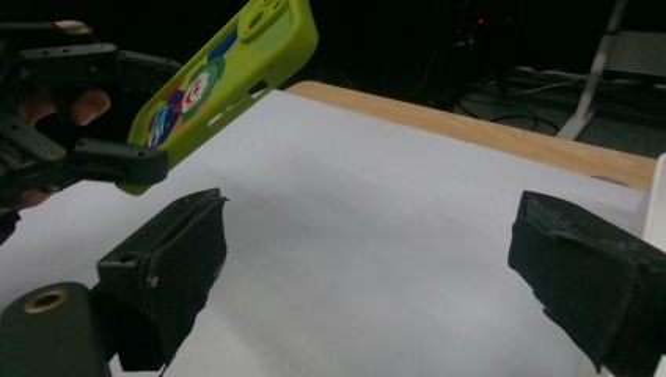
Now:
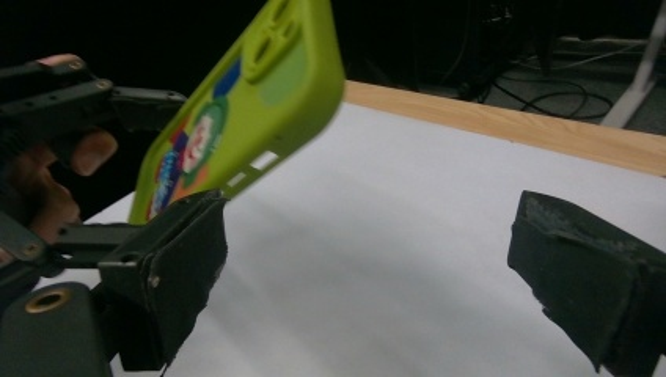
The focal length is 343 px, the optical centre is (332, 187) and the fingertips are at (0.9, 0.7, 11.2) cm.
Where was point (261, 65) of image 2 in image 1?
[254, 29]
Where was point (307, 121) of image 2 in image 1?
[293, 54]
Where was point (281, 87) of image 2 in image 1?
[269, 36]
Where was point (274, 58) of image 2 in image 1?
[264, 24]
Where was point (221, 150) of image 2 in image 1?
[219, 87]
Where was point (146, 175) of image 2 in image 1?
[139, 127]
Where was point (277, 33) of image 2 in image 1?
[268, 8]
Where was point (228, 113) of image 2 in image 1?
[225, 65]
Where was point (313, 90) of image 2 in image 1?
[298, 34]
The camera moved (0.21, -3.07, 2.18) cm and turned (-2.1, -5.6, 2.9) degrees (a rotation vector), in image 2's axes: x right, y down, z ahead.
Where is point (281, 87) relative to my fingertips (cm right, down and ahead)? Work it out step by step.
Match in image 1: (269, 36)
Lens distortion: small
Corrected for the turn = (269, 36) rotated by (2.1, 5.6, -2.9) degrees = (295, 26)
Shift in y = 26 − 87 = -61 px
Pixels from centre = 26 − 187 = -161 px
Depth = (focal length × move down − pixels from centre × move ahead) / shift = (343 × (-3.07) − (-161) × 2.18) / (-61) = (-1053.01 − (-350.98)) / (-61) = -702.03 / (-61) = 11.5 cm
Right of the camera = (x − centre x) × depth / focal length = (281 − 332) × 11.5 / 343 = -1.7 cm
Down from the camera = (y − centre y) × depth / focal length = (87 − 187) × 11.5 / 343 = -3.4 cm
Offset = (right, down, depth) − fingertips = (-1.7, -3.4, 11.5) − (0.9, 0.7, 11.2) = (-2.6, -4.1, 0.3) cm
Between the fingers? no
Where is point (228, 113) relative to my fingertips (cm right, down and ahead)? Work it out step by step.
Match in image 1: (225, 65)
Lens distortion: small
Corrected for the turn = (225, 65) rotated by (2.1, 5.6, -2.9) degrees = (253, 59)
Shift in y = 59 − 113 = -54 px
Pixels from centre = 59 − 187 = -128 px
Depth = (focal length × move down − pixels from centre × move ahead) / shift = (343 × (-3.07) − (-128) × 2.18) / (-54) = (-1053.01 − (-279.04)) / (-54) = -773.97 / (-54) = 14.3 cm
Right of the camera = (x − centre x) × depth / focal length = (228 − 332) × 14.3 / 343 = -4.3 cm
Down from the camera = (y − centre y) × depth / focal length = (113 − 187) × 14.3 / 343 = -3.1 cm
Offset = (right, down, depth) − fingertips = (-4.3, -3.1, 14.3) − (0.9, 0.7, 11.2) = (-5.2, -3.8, 3.1) cm
Between the fingers? no
